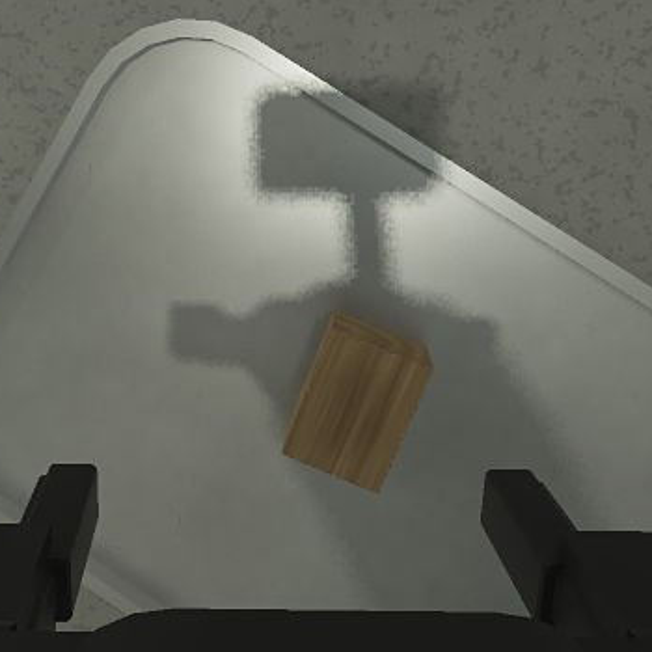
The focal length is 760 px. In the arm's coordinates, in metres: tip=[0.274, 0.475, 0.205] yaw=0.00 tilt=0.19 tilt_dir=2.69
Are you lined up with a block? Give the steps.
Block: at (356, 401)
Where the gripper would land: (323, 296)
Offset right in the picture ≈ 0.014 m
Offset up in the picture ≈ -0.030 m
Picture right, in the arm's axes = (cos(yaw), sin(yaw)) = (cos(0.00), sin(0.00)) = (1.000, 0.000)
Picture up, in the arm's axes = (-sin(yaw), cos(yaw)) = (0.000, 1.000)
Move = offset right × picture right + offset up × picture up = 0.014 × (1.000, 0.000) + (-0.030) × (0.000, 1.000) = (0.014, -0.030) m
Goal = tip + move = (0.274, 0.475) + (0.014, -0.030) = (0.288, 0.445) m
Distance to move = √(0.014² + (-0.030)²) = 0.033 m
Lined up (within 0.02 m)? 0.033 ≥ 0.02, so no
